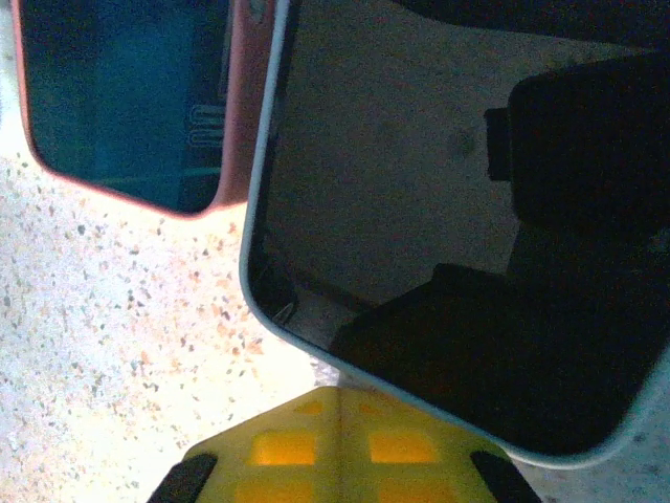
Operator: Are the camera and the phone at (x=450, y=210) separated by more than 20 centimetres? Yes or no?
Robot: no
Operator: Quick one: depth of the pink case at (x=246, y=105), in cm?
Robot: 7.9 centimetres
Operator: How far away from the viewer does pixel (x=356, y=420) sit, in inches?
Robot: 2.9 inches
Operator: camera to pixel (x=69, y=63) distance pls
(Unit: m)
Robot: 0.100 metres
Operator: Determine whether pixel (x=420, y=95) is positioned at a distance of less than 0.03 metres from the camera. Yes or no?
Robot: no
